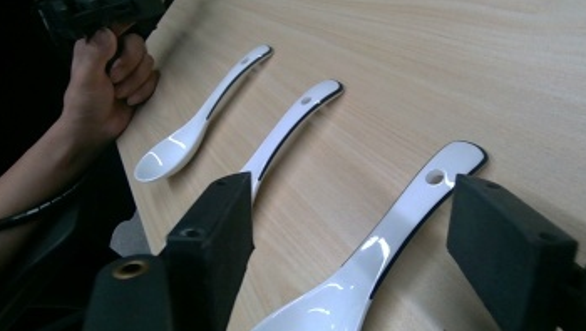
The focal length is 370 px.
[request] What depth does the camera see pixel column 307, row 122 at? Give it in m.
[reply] Approximately 0.21 meters
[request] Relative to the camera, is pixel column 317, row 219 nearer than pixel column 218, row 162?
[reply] Yep
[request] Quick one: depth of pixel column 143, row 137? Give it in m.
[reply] Approximately 0.36 meters
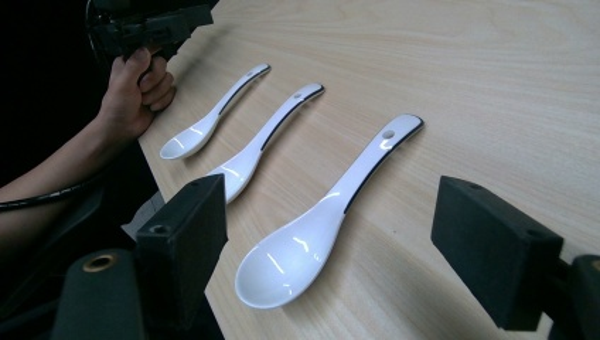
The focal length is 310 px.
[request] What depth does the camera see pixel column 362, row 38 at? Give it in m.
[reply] Approximately 0.24 meters
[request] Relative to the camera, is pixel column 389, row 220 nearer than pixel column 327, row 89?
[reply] Yep
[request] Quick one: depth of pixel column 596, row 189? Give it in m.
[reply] Approximately 0.11 meters
